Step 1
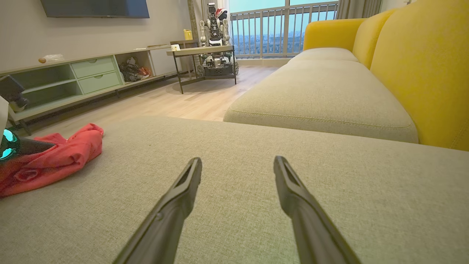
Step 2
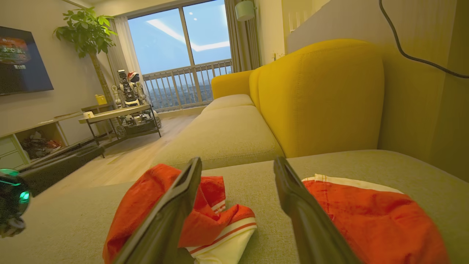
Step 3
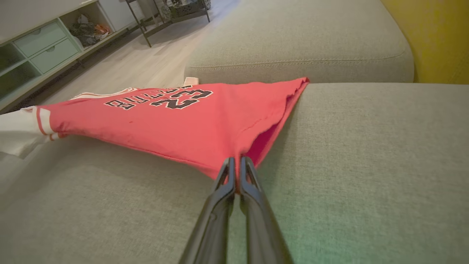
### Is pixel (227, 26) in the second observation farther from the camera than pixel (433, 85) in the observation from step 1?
Yes.

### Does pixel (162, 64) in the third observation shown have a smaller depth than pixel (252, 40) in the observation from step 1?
Yes.

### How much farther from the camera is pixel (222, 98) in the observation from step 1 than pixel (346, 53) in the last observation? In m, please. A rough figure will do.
1.4 meters.

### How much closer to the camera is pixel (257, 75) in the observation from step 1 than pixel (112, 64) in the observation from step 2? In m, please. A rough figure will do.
0.7 meters.

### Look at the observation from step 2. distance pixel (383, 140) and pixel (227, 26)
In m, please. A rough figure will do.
3.1 meters.

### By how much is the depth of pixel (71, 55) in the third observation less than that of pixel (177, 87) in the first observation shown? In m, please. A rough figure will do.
0.7 meters.

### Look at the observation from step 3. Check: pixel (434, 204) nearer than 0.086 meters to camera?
No.

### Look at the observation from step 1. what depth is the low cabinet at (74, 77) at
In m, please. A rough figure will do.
1.6 meters.

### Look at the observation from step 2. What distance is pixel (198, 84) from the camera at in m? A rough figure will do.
3.5 meters.

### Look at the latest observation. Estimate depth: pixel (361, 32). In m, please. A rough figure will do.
0.4 meters.

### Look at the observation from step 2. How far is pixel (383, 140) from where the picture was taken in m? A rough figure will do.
0.5 meters.

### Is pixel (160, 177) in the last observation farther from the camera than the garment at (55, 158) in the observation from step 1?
No.

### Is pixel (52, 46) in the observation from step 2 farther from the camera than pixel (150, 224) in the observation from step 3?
Yes.

